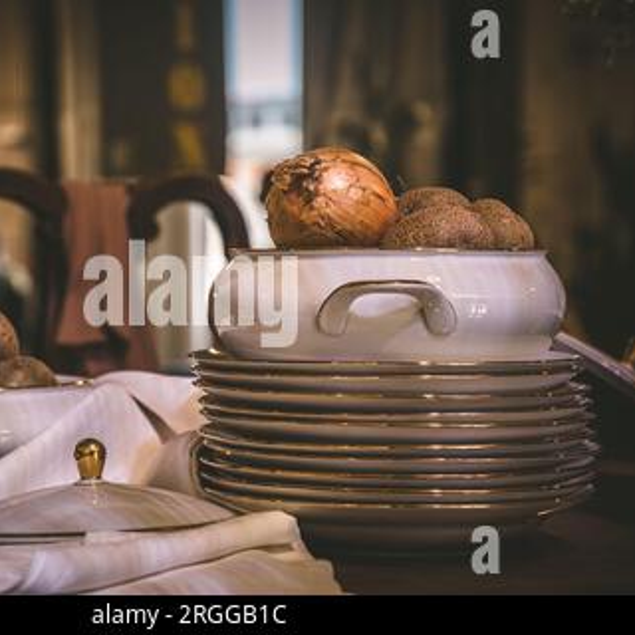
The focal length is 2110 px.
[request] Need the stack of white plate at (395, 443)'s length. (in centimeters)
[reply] Maybe 24.9 cm.
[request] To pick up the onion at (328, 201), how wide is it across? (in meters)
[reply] Maybe 0.083 m.
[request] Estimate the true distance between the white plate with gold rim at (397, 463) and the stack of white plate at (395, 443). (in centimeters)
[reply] They're about 1.3 cm apart.
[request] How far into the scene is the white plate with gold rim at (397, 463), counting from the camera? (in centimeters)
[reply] Close to 132.5 cm.
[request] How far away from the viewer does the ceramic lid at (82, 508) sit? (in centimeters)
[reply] Roughly 131.4 cm.
